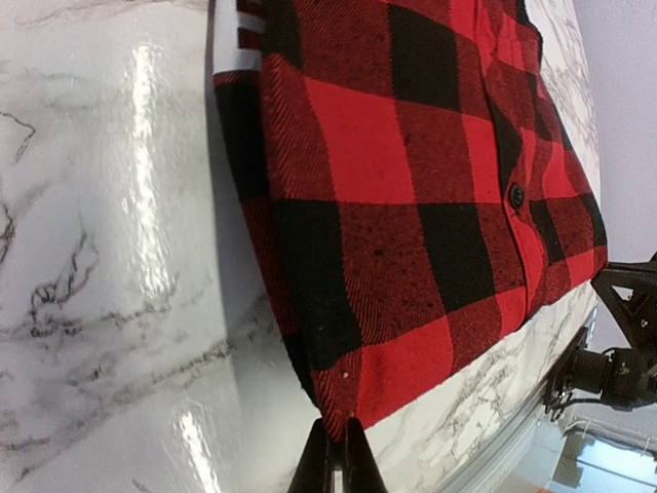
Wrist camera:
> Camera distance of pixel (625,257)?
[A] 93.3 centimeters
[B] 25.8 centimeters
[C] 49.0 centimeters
[C] 49.0 centimeters
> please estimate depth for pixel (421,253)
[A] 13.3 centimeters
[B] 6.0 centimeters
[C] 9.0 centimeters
[A] 13.3 centimeters
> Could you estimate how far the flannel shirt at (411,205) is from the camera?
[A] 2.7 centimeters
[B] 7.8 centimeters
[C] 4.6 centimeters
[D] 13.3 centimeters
[D] 13.3 centimeters
